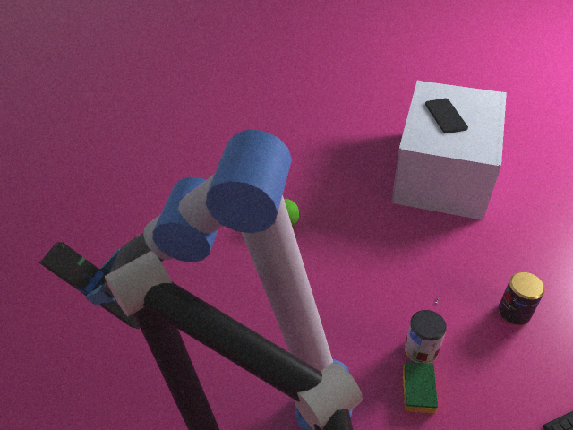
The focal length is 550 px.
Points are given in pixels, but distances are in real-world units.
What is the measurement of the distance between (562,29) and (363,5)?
2.601 ft

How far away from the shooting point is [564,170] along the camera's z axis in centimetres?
161.8

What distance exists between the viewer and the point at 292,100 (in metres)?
1.90

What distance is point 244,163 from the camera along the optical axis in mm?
653

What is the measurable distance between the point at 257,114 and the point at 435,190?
683 mm

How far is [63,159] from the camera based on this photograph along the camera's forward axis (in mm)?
1727

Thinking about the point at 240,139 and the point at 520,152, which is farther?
the point at 520,152

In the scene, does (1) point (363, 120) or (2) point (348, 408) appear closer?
(2) point (348, 408)

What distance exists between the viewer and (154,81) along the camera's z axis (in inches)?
79.18

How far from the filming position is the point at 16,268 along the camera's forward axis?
1.44m

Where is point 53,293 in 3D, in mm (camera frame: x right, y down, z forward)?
(-579, 195, 1376)

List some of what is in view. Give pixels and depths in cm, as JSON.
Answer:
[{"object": "phone", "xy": [446, 116], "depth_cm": 148.5}, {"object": "can", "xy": [521, 297], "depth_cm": 119.9}, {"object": "sponge", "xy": [420, 387], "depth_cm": 114.2}]

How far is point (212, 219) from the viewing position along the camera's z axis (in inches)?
29.26

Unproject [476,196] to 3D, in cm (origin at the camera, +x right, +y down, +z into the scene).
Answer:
(49.6, -4.8, 144.4)

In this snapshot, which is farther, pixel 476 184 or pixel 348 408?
pixel 476 184

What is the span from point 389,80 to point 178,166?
0.82 m

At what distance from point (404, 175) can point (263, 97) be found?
0.67 metres

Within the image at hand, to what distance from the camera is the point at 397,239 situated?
1459mm
